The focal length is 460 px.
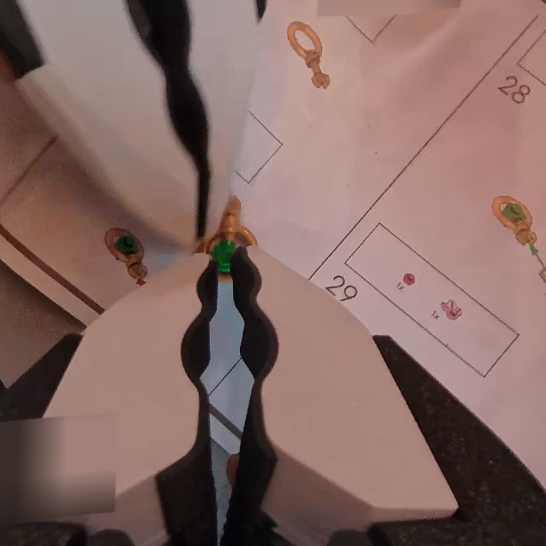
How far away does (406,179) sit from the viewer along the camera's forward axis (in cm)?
15.5

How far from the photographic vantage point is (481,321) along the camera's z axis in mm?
149

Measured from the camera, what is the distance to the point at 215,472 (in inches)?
5.49

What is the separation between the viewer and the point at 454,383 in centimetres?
14.6

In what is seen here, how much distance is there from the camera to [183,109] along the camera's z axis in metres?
0.117

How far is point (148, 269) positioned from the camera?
14.8 centimetres
